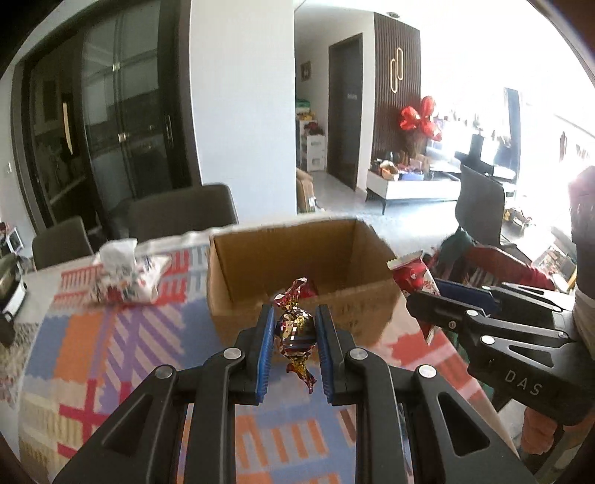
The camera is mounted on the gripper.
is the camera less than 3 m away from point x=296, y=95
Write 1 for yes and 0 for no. 0
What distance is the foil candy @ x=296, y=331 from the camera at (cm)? 11.5 cm
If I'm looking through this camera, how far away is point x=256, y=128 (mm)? 1163 mm
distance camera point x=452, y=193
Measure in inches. 94.7 in
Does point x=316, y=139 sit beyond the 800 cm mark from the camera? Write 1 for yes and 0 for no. 0
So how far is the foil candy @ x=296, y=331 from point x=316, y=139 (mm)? 3584 mm
